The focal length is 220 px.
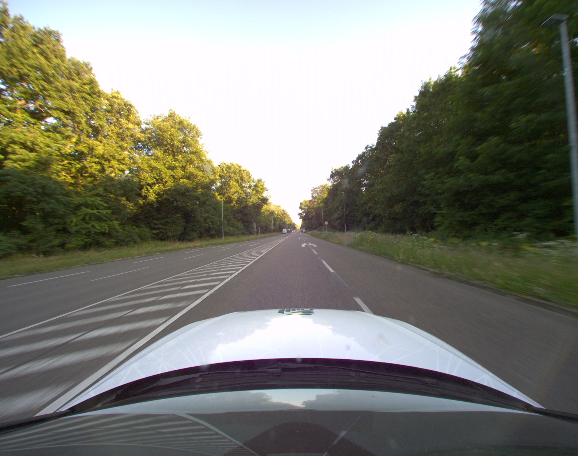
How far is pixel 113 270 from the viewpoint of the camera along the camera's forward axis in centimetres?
1184

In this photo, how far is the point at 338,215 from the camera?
4462 centimetres

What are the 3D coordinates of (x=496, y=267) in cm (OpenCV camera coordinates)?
(570, 112, 608)

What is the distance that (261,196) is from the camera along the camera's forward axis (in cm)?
6327

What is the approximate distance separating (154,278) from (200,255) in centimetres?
872

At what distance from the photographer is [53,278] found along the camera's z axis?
10.6m

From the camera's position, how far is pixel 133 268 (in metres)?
11.8

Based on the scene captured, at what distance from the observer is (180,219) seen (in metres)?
32.8

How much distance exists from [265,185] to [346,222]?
88.7ft

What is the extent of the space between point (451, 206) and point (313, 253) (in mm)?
9866

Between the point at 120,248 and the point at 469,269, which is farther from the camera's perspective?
the point at 120,248

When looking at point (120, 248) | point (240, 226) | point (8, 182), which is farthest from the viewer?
point (240, 226)

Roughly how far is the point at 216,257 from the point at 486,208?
1586cm

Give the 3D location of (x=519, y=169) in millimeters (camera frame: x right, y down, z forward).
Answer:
(12445, -3087, 11906)

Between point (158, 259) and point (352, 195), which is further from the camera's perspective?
point (352, 195)

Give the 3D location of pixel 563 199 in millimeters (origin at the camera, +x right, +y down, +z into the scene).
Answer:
(11092, -1101, 8866)

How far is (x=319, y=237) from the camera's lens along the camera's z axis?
42113 millimetres

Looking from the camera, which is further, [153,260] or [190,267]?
[153,260]

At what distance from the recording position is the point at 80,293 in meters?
6.45

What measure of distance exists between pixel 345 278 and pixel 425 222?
1671 centimetres

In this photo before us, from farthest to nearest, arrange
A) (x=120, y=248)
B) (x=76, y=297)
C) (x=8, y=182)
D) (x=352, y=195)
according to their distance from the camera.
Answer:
(x=352, y=195) > (x=120, y=248) > (x=8, y=182) > (x=76, y=297)

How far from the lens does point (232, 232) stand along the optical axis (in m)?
51.0

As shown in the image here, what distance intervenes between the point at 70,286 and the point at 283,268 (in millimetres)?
7805
